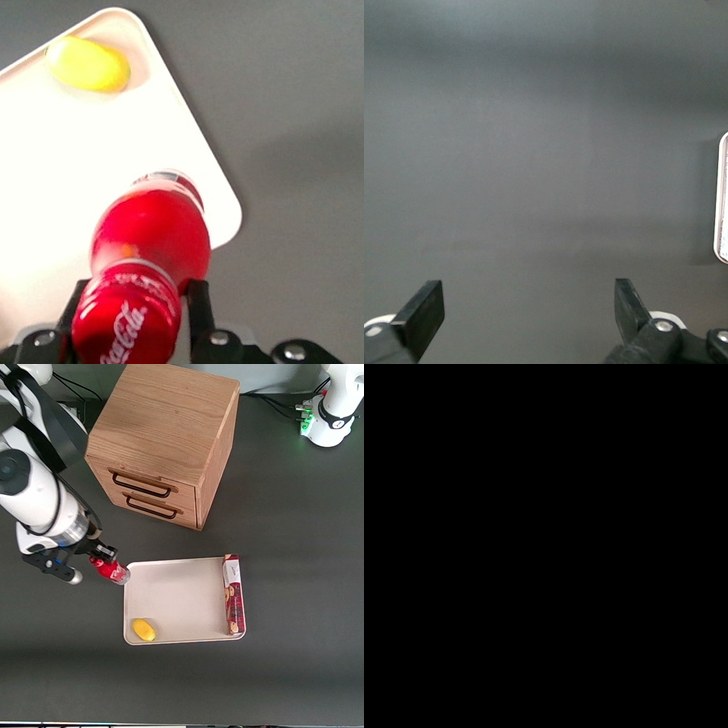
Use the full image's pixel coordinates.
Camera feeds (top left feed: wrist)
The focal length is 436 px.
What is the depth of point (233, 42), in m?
0.423
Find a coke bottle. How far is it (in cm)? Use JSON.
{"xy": [145, 278], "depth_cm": 11.3}
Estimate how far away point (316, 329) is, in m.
0.453
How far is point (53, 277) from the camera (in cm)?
47.6
